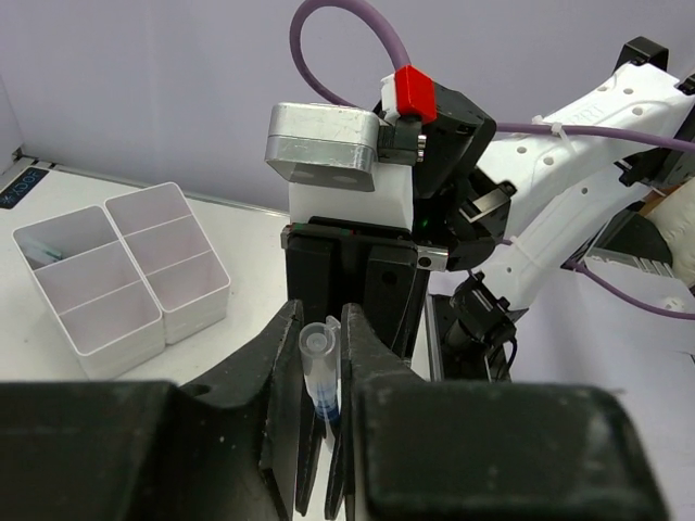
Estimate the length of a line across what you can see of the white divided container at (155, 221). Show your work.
True span ≈ 19.6 cm
Edges: (143, 189), (205, 327)
Span in the image = √((205 − 143)² + (327 − 189)²) = 151 px
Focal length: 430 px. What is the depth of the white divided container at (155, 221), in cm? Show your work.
Distance = focal length × true span ÷ span in the image = 430 × 19.6 ÷ 151 = 55.8 cm
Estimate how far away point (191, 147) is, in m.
0.744
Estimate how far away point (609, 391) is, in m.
0.660
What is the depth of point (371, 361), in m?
0.091
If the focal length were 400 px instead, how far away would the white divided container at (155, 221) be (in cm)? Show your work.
Distance = focal length × true span ÷ span in the image = 400 × 19.6 ÷ 151 = 51.9 cm
